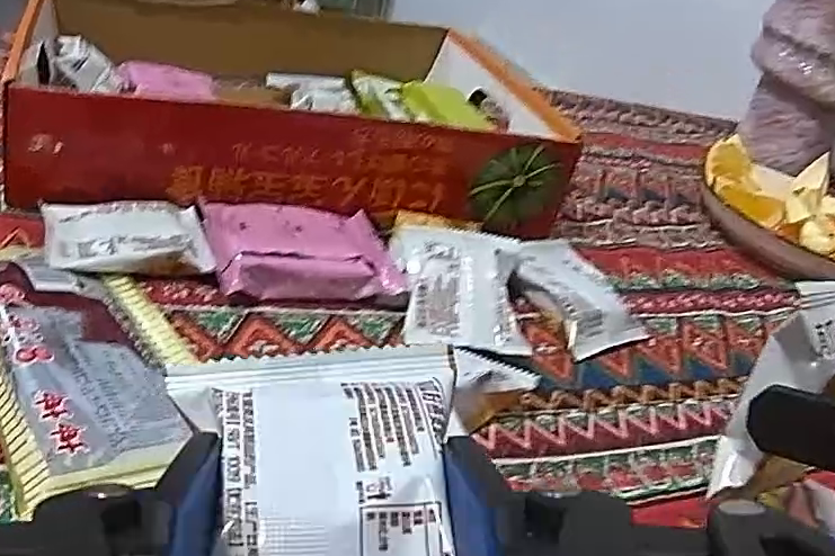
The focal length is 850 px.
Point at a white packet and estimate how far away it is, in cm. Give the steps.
Pixel: (151, 238)
Edge pixels: (46, 238), (205, 238)
Size in the image = 205 - 46 = 159 px
True size ~ 7.7 cm
Distance from the camera = focal length * true size / size in the image = 850 * 7.7 / 159 = 41.2 cm
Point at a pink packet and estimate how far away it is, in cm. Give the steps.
Pixel: (271, 253)
Edge pixels: (213, 251), (388, 254)
Size in the image = sqrt((388 - 213)**2 + (254 - 251)**2) = 175 px
True size ~ 8.7 cm
Distance from the camera = focal length * true size / size in the image = 850 * 8.7 / 175 = 42.3 cm
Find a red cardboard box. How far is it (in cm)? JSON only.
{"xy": [70, 146], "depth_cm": 40.5}
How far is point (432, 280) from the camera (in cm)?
40.1
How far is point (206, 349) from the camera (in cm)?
35.2
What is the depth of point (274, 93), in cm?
63.4
